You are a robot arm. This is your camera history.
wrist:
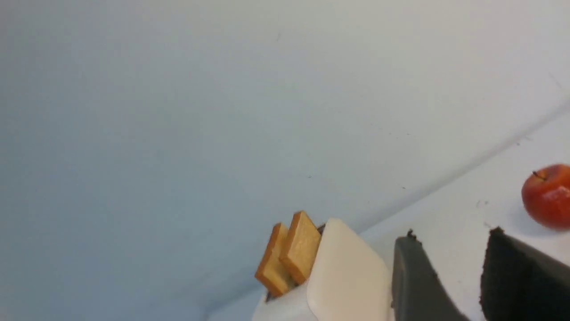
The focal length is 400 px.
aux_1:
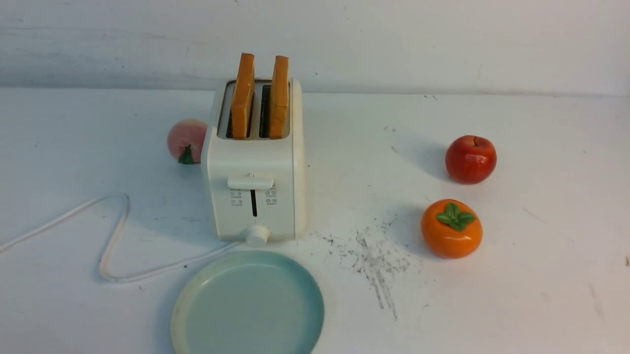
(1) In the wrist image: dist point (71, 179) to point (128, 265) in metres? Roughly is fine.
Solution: 0.22 m
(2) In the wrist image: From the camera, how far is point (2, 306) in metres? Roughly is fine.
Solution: 0.97 m
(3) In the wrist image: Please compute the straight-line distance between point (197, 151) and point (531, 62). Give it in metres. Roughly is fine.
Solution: 0.58 m
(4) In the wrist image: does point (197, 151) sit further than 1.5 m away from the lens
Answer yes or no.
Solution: no
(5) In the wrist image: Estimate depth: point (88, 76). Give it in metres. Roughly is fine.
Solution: 0.71 m
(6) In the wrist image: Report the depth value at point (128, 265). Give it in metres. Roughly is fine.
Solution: 0.89 m
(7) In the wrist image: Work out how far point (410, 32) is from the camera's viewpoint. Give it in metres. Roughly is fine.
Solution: 0.64 m
